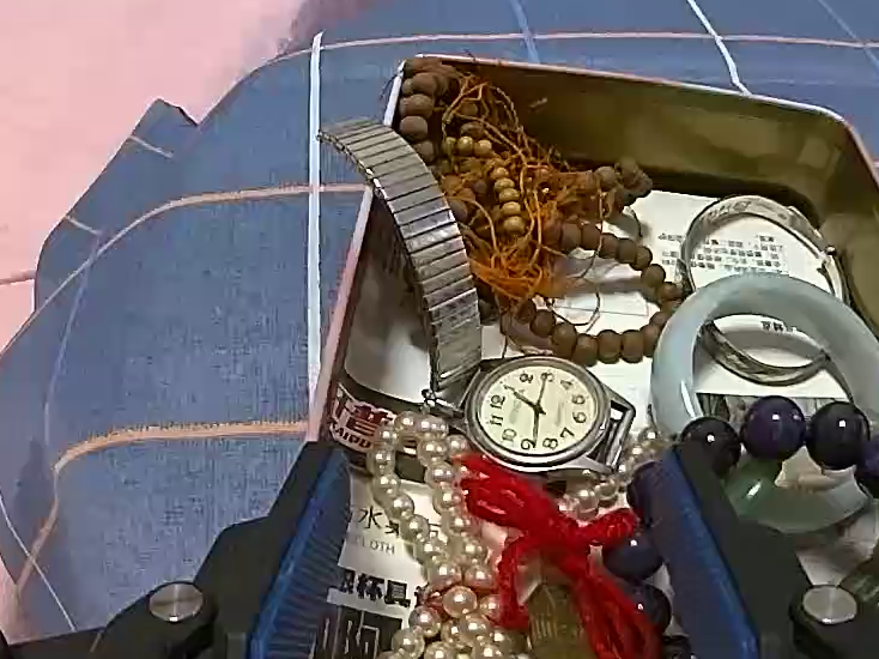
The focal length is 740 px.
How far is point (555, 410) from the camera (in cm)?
17.8
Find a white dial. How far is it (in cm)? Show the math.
Location: (533, 409)
Opposite edges: (467, 412), (608, 412)
Apparent size = 608 - 467 = 141 px
Physical size ≈ 3.5 cm
Distance from the camera = focal length · physical size / apparent size = 740 · 3.5 / 141 = 18.4 cm
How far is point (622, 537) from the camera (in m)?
0.146
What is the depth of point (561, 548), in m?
0.146
